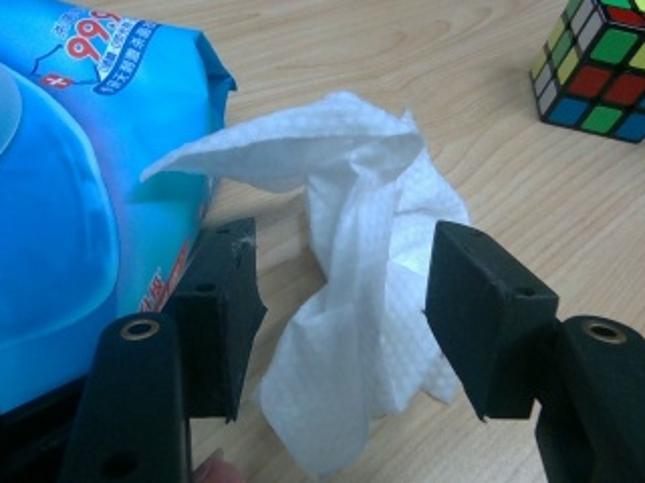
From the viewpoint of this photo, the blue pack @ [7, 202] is 3.5 inches away.
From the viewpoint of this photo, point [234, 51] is 9.7 inches away.
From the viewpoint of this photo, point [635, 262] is 7.5 inches away.
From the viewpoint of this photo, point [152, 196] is 4.2 inches away.
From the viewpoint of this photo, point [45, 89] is 4.2 inches away.
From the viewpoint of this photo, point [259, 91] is 8.9 inches away.
